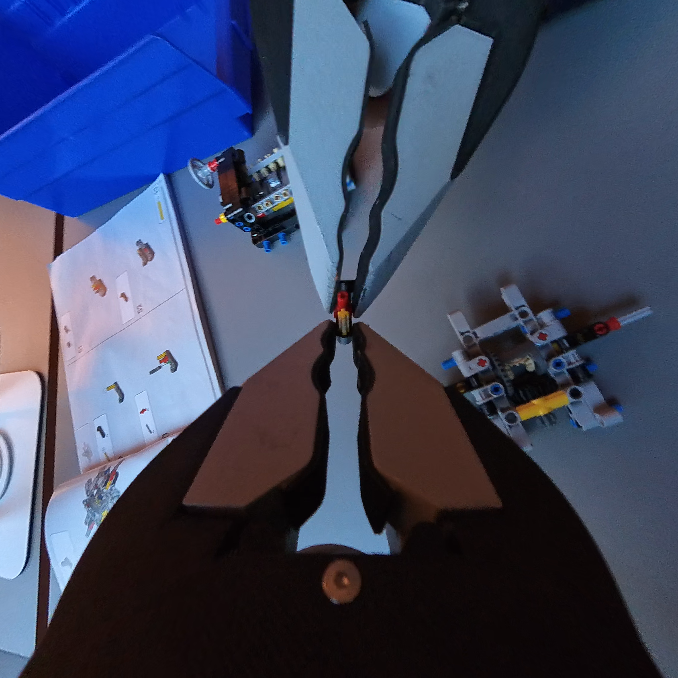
Prompt: How much distance separates the camera from the grey table at column 585, row 179 in metres?
Response: Maybe 0.193m.

Prompt: What is the depth value of the small yellow pin at column 344, row 320 in metres?
Response: 0.135m, roughly.

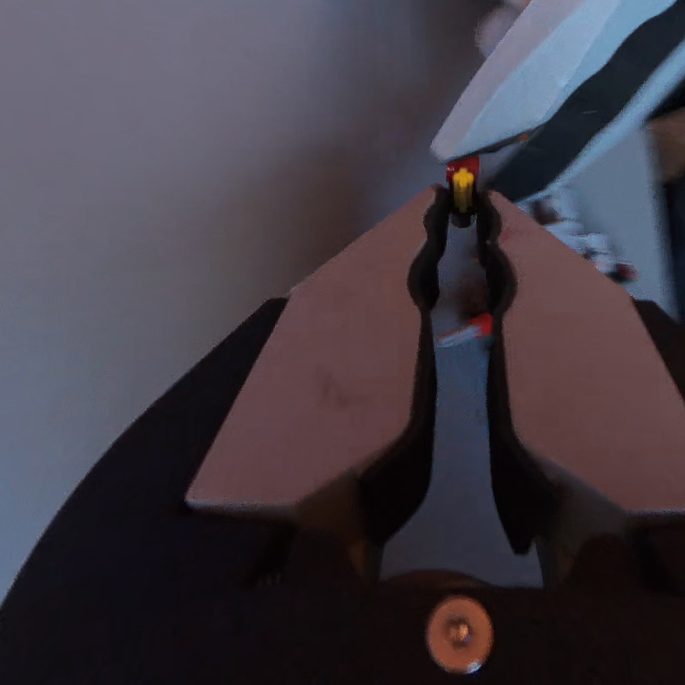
Prompt: How much distance separates the camera from the small brick assembly at column 461, row 188 in metres?
Response: Maybe 0.126m.

Prompt: What is the depth value of pixel column 325, row 274 in metres?
Response: 0.103m, roughly.

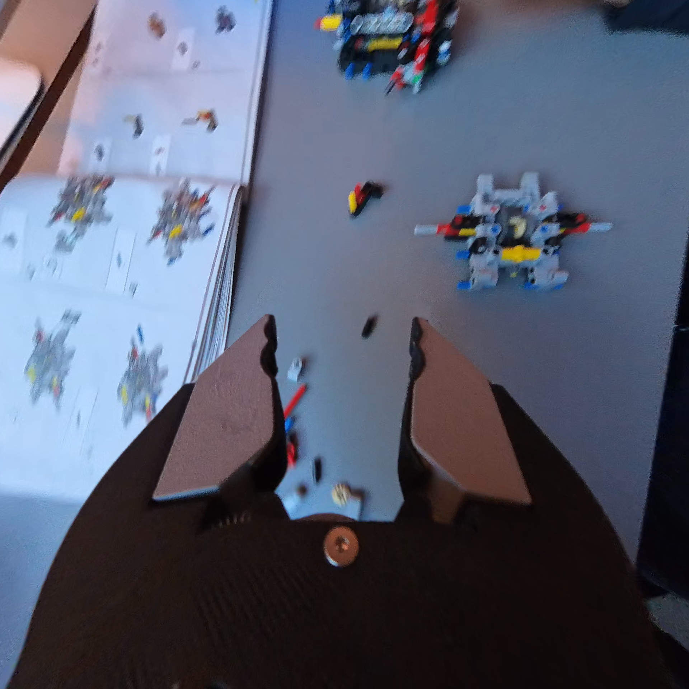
Prompt: How much distance separates the camera from pixel column 8, row 70 in metres?
Response: Maybe 0.312m.

Prompt: What is the depth value of the red axle at column 295, row 401 in metres?
Response: 0.213m, roughly.

